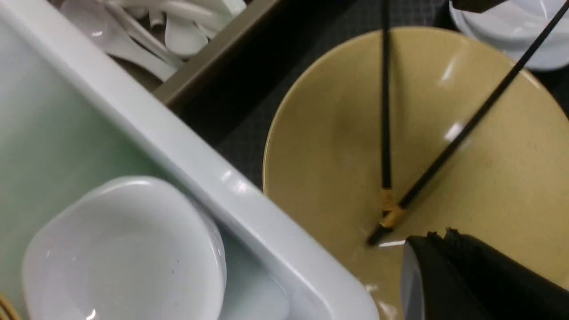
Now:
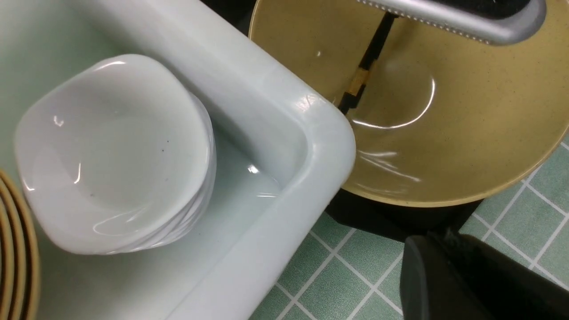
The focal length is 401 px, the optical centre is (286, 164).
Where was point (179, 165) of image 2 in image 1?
[190, 290]
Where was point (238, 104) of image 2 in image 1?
[255, 244]
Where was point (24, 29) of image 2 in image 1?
[25, 114]
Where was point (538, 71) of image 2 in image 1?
[543, 196]
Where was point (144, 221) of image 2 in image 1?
out of view
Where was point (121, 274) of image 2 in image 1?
out of view
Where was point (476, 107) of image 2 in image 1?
[482, 221]
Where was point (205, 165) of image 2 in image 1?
[217, 295]
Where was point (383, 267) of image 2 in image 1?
out of view
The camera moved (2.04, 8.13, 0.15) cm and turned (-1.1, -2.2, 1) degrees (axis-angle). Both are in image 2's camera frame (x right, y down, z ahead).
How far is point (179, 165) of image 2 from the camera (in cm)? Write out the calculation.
Match in image 1: (190, 290)
Lens distortion: small
Without the rotation = (190, 290) rotated by (1.1, 2.2, -1) degrees = (209, 282)
Parallax in y = 282 - 165 = 117 px
Pixels from centre = 282 - 164 = 118 px
Depth = (focal length * move down - pixels from centre * move ahead) / parallax = (401 * 8.13 - 118 * 0.15) / 117 = (3260.13 - 17.7) / 117 = 3242.43 / 117 = 27.7 cm
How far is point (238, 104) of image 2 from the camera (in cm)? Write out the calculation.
Match in image 1: (255, 244)
Lens distortion: small
Without the rotation = (255, 244) rotated by (1.1, 2.2, -1) degrees = (272, 236)
Parallax in y = 236 - 104 = 132 px
Pixels from centre = 236 - 164 = 72 px
Depth = (focal length * move down - pixels from centre * move ahead) / parallax = (401 * 8.13 - 72 * 0.15) / 132 = (3260.13 - 10.8) / 132 = 3249.33 / 132 = 24.6 cm
